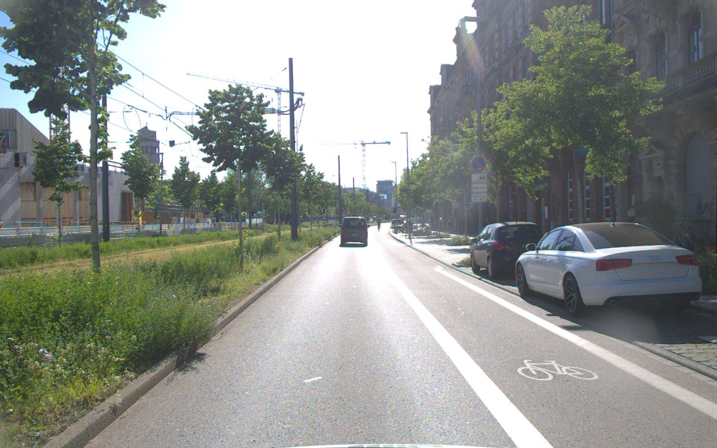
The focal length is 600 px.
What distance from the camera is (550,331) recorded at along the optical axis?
854 cm

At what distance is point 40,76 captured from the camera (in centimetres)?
645

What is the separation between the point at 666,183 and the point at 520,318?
49.6 ft

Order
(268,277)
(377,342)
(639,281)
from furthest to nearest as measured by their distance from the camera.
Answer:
(268,277)
(639,281)
(377,342)

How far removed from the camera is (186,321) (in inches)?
271

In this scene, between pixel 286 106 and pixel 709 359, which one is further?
pixel 286 106

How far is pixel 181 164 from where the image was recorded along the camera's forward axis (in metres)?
47.0

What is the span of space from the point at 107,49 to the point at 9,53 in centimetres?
151

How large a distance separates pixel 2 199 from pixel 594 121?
49143 mm

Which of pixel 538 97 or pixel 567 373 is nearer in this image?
pixel 567 373

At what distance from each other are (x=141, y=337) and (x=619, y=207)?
2400cm

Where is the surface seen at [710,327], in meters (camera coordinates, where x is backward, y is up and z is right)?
(-8.28, -1.41, 4.75)

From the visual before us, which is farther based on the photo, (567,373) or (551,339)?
(551,339)

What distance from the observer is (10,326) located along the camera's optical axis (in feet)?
18.9

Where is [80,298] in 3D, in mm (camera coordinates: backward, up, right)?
(-6427, -793, -3032)

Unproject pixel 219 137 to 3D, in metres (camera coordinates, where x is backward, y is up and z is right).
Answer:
(-17.64, 2.31, -4.24)

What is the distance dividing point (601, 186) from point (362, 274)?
15231mm

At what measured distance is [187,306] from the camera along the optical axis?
22.4ft

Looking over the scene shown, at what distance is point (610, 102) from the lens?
15.8 m

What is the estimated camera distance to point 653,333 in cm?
805

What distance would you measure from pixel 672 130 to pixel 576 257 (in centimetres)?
1395

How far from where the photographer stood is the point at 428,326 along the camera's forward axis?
882 cm

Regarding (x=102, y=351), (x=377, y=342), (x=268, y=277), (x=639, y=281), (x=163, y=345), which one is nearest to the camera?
(x=102, y=351)
